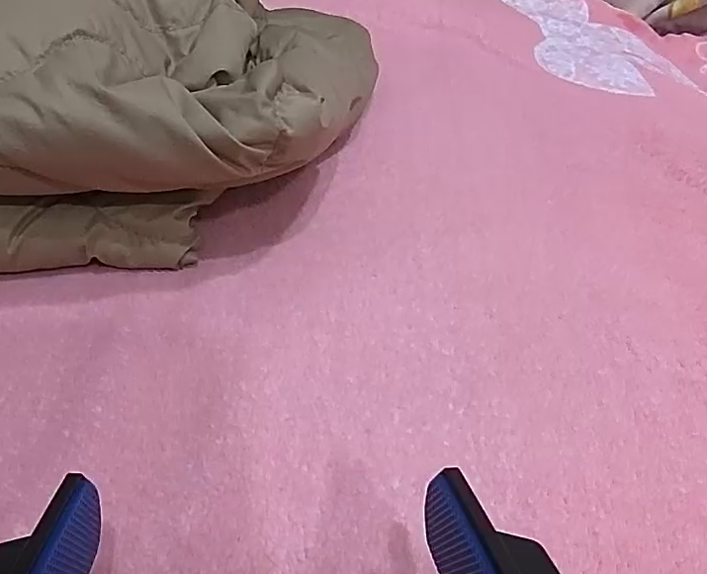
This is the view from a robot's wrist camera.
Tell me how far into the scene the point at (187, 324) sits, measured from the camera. Roughly 7.6 inches.
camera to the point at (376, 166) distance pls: Roughly 11.5 inches.
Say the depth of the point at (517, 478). Roughly 6.3 inches.
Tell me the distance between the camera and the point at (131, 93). Roughly 6.8 inches.
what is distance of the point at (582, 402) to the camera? Roughly 7.3 inches.
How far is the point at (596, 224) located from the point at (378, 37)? Roughly 10.1 inches.
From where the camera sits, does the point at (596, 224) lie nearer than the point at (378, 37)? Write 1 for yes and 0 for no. 1
